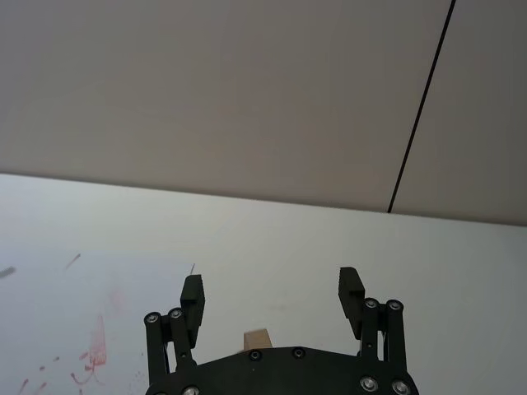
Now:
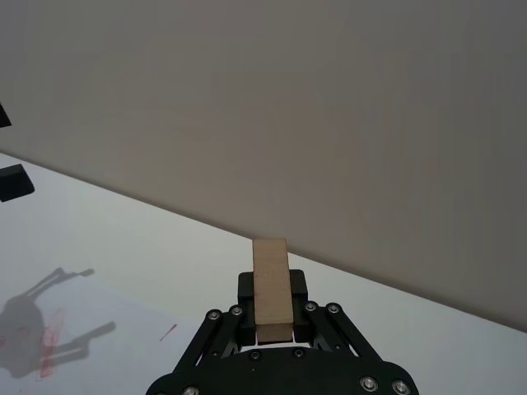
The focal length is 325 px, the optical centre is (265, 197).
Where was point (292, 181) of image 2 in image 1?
[169, 122]
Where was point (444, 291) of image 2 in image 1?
[304, 191]
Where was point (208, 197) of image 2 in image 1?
[97, 155]
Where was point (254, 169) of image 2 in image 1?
[133, 117]
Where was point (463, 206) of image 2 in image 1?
[297, 115]
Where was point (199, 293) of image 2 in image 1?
[102, 229]
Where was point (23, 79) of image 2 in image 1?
out of view
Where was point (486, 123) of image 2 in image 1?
[293, 46]
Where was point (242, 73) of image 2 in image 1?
[104, 29]
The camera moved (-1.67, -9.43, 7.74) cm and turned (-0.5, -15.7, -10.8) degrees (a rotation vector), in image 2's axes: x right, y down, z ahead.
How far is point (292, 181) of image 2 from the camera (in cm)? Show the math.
In image 1: (169, 122)
Lens distortion: small
Without the rotation = (169, 122) rotated by (0.5, 15.7, 10.8) degrees = (275, 114)
Disparity in y = 114 - 181 = -67 px
Pixels from centre = 114 - 197 = -83 px
Depth = (focal length × move down - pixels from centre × move ahead) / disparity = (325 × (-9.43) - (-83) × 7.74) / (-67) = (-3064.75 - (-642.42)) / (-67) = -2422.33 / (-67) = 36.2 cm
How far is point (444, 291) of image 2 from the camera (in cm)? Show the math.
In image 1: (304, 191)
Lens distortion: small
Without the rotation = (304, 191) rotated by (0.5, 15.7, 10.8) degrees = (400, 204)
Disparity in y = 204 - 291 = -87 px
Pixels from centre = 204 - 197 = 7 px
Depth = (focal length × move down - pixels from centre × move ahead) / disparity = (325 × (-9.43) - 7 × 7.74) / (-87) = (-3064.75 - 54.18) / (-87) = -3118.93 / (-87) = 35.8 cm
